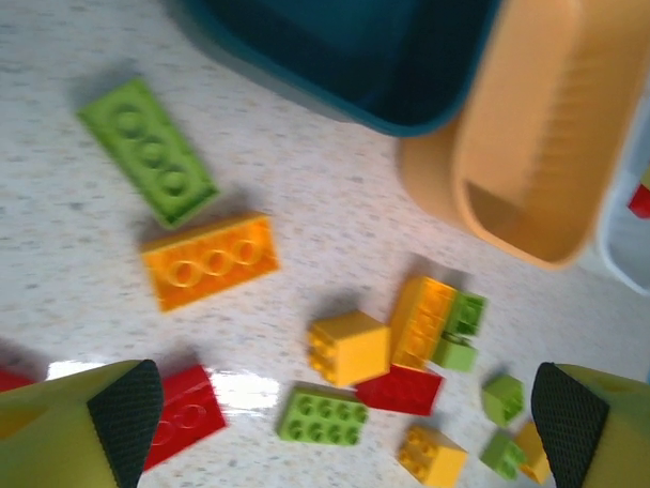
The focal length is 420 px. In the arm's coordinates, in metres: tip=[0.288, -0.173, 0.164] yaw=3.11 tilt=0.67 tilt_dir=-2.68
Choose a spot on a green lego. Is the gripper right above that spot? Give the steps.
Green lego: pixel (128, 121)
Going straight down, the gripper lands at: (193, 262)
Error right in the picture ≈ -0.022 m
Error up in the picture ≈ 0.065 m
Picture right, in the arm's axes = (cos(yaw), sin(yaw)) = (cos(3.11), sin(3.11)) = (-1.000, 0.032)
Picture up, in the arm's axes = (-sin(yaw), cos(yaw)) = (-0.032, -1.000)
Move = error right × picture right + error up × picture up = -0.022 × (-1.000, 0.032) + 0.065 × (-0.032, -1.000) = (0.020, -0.066) m
New position = tip + move = (0.288, -0.173) + (0.020, -0.066) = (0.308, -0.239) m
Length of the move = √(0.020² + (-0.066)²) = 0.069 m
Lined up (within 0.02 m)? 0.069 ≥ 0.02, so no
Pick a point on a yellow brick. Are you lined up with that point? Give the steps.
Yellow brick: pixel (434, 460)
Going straight down, the gripper lands at: (193, 262)
Error right in the picture ≈ 0.160 m
Error up in the picture ≈ -0.173 m
Picture right, in the arm's axes = (cos(yaw), sin(yaw)) = (cos(3.11), sin(3.11)) = (-1.000, 0.032)
Picture up, in the arm's axes = (-sin(yaw), cos(yaw)) = (-0.032, -1.000)
Move = error right × picture right + error up × picture up = 0.160 × (-1.000, 0.032) + (-0.173) × (-0.032, -1.000) = (-0.154, 0.178) m
New position = tip + move = (0.288, -0.173) + (-0.154, 0.178) = (0.134, 0.005) m
Length of the move = √((-0.154)² + 0.178²) = 0.235 m
Lined up (within 0.02 m)? 0.235 ≥ 0.02, so no
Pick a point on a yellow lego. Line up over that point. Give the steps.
Yellow lego: pixel (349, 344)
Going straight down, the gripper lands at: (193, 262)
Error right in the picture ≈ 0.083 m
Error up in the picture ≈ -0.059 m
Picture right, in the arm's axes = (cos(yaw), sin(yaw)) = (cos(3.11), sin(3.11)) = (-1.000, 0.032)
Picture up, in the arm's axes = (-sin(yaw), cos(yaw)) = (-0.032, -1.000)
Move = error right × picture right + error up × picture up = 0.083 × (-1.000, 0.032) + (-0.059) × (-0.032, -1.000) = (-0.081, 0.062) m
New position = tip + move = (0.288, -0.173) + (-0.081, 0.062) = (0.207, -0.111) m
Length of the move = √((-0.081)² + 0.062²) = 0.102 m
Lined up before moving (within 0.02 m)? 0.102 ≥ 0.02, so no
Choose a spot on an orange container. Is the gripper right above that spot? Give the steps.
Orange container: pixel (517, 172)
Going straight down, the gripper lands at: (193, 262)
Error right in the picture ≈ 0.269 m
Error up in the picture ≈ 0.036 m
Picture right, in the arm's axes = (cos(yaw), sin(yaw)) = (cos(3.11), sin(3.11)) = (-1.000, 0.032)
Picture up, in the arm's axes = (-sin(yaw), cos(yaw)) = (-0.032, -1.000)
Move = error right × picture right + error up × picture up = 0.269 × (-1.000, 0.032) + 0.036 × (-0.032, -1.000) = (-0.270, -0.027) m
New position = tip + move = (0.288, -0.173) + (-0.270, -0.027) = (0.018, -0.200) m
Length of the move = √((-0.270)² + (-0.027)²) = 0.271 m
Lined up (within 0.02 m)? 0.271 ≥ 0.02, so no
